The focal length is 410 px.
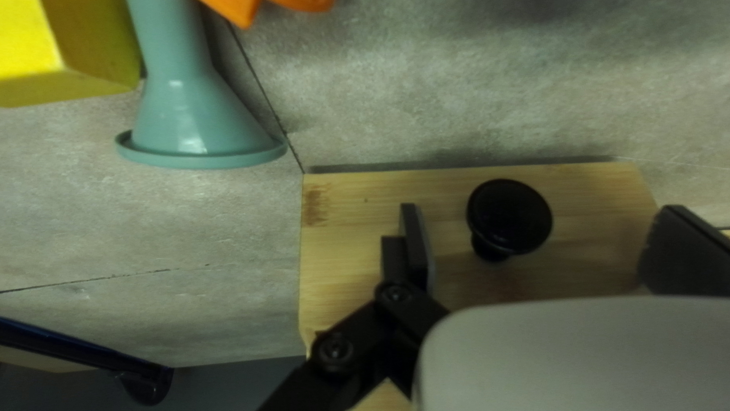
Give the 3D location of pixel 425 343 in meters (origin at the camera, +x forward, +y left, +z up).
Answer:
(0.078, -0.012, -0.026)

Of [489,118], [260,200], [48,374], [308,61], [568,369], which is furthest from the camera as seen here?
[48,374]

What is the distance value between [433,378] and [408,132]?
122 millimetres

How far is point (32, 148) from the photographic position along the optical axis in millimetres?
171

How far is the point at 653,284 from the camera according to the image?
145mm

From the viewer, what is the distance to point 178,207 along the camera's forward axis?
0.710ft

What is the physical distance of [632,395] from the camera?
0.206 ft

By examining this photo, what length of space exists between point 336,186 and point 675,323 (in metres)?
0.13

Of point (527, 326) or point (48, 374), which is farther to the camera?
point (48, 374)

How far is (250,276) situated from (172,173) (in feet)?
0.42

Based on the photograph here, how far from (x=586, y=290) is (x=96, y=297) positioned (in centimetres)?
34.1

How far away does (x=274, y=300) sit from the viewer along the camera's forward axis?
13.77 inches

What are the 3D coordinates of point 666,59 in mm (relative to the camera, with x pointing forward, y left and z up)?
(150, -111, 55)

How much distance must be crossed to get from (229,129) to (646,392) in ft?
0.38

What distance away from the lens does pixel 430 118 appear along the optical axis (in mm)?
169

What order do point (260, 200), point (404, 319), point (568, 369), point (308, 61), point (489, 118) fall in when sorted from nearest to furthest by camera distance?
point (568, 369)
point (404, 319)
point (308, 61)
point (489, 118)
point (260, 200)

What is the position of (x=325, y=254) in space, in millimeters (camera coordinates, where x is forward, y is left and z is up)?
(164, 16, -19)

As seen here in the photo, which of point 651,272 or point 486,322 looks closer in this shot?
point 486,322

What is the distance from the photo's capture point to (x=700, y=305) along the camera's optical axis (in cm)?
8.0

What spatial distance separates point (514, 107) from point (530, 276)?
0.226 ft

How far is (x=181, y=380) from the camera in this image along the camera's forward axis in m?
0.56

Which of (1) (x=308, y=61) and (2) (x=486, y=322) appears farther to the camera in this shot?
(1) (x=308, y=61)

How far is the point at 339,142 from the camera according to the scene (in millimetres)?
179
